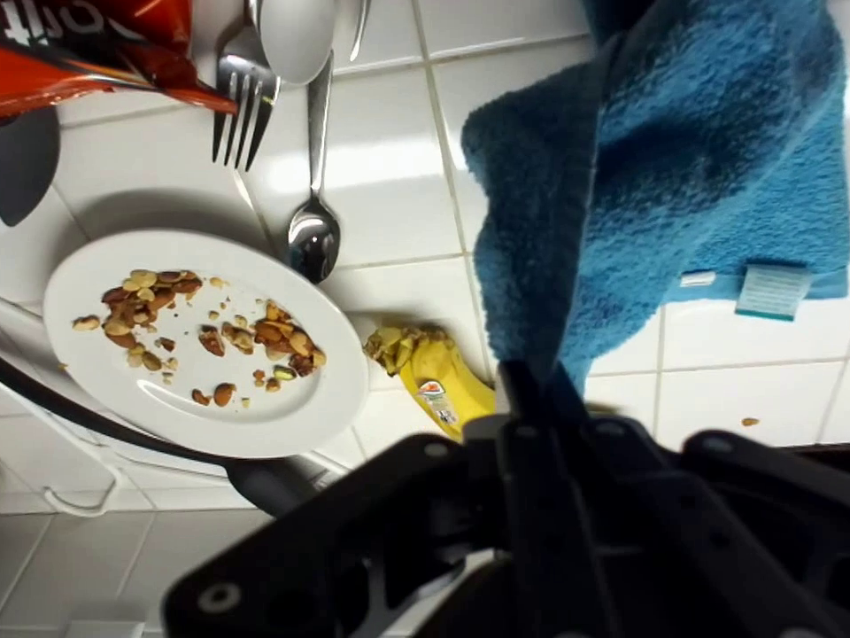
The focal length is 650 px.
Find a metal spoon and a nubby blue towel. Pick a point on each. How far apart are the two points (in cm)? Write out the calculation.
Metal spoon: at (315, 229), depth: about 36.1 cm
Nubby blue towel: at (657, 162), depth: about 17.0 cm
Difference in the image plane: about 11.9 cm
Depth difference = 36.1 - 17.0 = 19.1 cm
Total distance = sqrt(difference in the image plane^2 + depth difference^2) = sqrt(11.9^2 + 19.1^2) = 22.5 cm
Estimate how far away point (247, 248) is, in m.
0.359
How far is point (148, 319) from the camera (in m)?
0.406
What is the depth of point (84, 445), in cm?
53.4
